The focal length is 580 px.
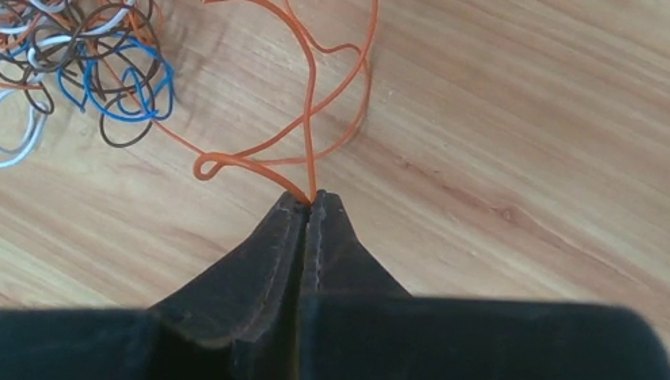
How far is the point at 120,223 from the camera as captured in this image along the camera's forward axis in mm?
329

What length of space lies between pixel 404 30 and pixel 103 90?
16.3cm

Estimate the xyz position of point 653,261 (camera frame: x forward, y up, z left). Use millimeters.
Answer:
(281, -33, -151)

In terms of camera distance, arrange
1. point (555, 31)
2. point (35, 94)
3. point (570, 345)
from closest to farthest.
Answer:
point (570, 345), point (555, 31), point (35, 94)

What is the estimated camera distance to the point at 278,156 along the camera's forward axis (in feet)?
0.999

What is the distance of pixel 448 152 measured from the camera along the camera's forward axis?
288 millimetres

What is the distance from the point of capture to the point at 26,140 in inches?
12.98

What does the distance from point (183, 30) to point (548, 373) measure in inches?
11.70

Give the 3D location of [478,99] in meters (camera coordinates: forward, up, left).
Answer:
(0.280, 0.044, -0.069)

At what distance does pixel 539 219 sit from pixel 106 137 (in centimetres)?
23.3

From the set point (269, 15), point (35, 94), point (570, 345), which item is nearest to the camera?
point (570, 345)

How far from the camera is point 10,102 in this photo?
0.327 m

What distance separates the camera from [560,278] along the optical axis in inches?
11.46

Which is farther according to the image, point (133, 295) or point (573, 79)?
point (133, 295)

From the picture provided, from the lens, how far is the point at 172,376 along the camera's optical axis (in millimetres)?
46

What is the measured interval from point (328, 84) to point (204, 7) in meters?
0.077

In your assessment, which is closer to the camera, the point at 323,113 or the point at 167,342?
the point at 167,342

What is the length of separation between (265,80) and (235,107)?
0.022m

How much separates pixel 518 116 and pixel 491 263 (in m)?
0.075

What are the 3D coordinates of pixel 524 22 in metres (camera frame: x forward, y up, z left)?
(0.269, 0.079, -0.089)

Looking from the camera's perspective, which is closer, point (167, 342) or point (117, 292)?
point (167, 342)

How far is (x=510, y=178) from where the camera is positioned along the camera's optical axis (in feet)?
0.936

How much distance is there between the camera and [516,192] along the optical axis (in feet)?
0.939
